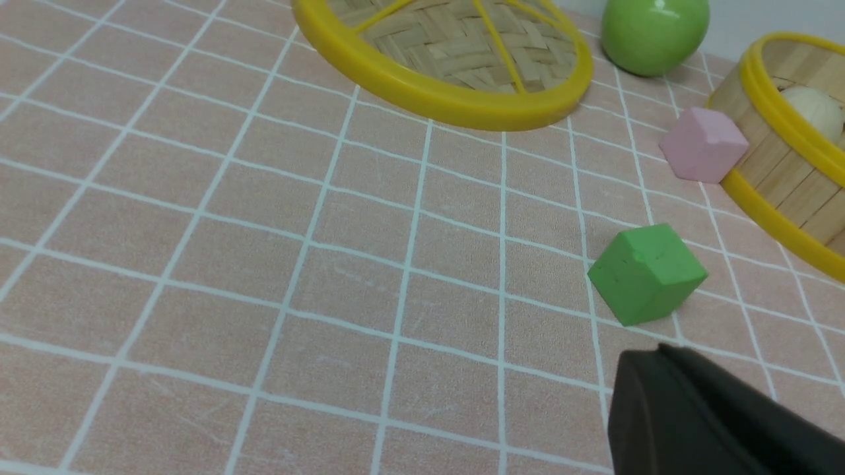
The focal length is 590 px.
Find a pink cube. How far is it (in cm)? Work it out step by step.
Location: (705, 144)
Edges: (678, 177), (726, 116)
Apparent size = √((726 - 678)² + (177 - 116)²) = 78 px
True size ≈ 5.2 cm
Distance from the camera = focal length · true size / apparent size = 590 · 5.2 / 78 = 39.3 cm
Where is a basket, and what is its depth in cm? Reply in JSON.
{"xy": [784, 182], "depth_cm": 37.4}
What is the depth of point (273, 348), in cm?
22.1
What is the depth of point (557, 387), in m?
0.251
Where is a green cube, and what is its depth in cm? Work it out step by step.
Location: (647, 272)
Edges: (607, 303), (683, 242)
Apparent size = √((683 - 607)² + (303 - 242)²) = 97 px
True size ≈ 4.6 cm
Distance from the camera = focal length · true size / apparent size = 590 · 4.6 / 97 = 28.0 cm
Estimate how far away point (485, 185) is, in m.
0.327
